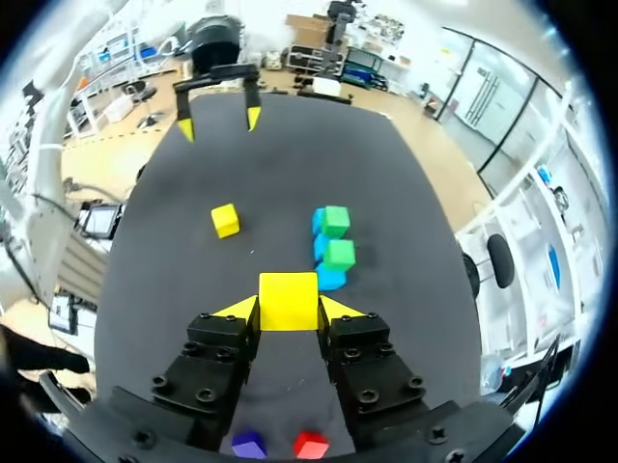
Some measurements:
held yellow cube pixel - x=287, y=299
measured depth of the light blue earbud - not found
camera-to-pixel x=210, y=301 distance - 22.9 centimeters
